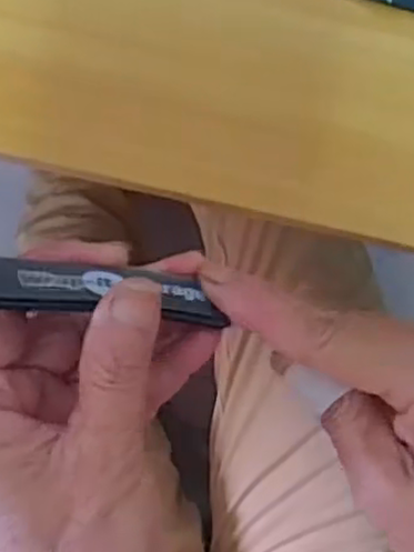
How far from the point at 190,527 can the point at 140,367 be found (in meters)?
0.28

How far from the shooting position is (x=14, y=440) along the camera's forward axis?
0.688ft

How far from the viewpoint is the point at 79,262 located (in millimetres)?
226

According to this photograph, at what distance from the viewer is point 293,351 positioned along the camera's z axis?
0.22m

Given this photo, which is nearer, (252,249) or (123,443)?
(123,443)

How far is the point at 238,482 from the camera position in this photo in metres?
0.46

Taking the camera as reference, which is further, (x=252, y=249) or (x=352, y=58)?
(x=252, y=249)

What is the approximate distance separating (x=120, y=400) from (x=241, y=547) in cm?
26.8

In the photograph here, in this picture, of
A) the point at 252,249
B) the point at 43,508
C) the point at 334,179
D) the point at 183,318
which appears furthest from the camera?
the point at 252,249

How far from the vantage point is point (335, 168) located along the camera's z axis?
1.083 ft

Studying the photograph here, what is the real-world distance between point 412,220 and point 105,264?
0.16 meters

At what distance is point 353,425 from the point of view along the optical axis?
8.78 inches

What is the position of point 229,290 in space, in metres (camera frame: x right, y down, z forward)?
(0.007, 0.005, 0.231)

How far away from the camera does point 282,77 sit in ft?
1.09

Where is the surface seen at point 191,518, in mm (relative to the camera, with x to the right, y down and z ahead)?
(-10, 155, 481)

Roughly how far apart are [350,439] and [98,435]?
0.241 feet

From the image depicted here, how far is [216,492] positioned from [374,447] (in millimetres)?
274

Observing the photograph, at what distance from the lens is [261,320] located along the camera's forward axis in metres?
0.23

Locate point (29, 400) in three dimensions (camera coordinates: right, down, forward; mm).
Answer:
(-52, 37, 226)

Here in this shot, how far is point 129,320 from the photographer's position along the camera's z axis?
0.694 feet

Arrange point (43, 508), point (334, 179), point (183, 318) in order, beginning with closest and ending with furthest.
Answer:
point (43, 508)
point (183, 318)
point (334, 179)

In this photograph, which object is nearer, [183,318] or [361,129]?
[183,318]

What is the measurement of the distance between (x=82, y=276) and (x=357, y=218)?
0.15 metres
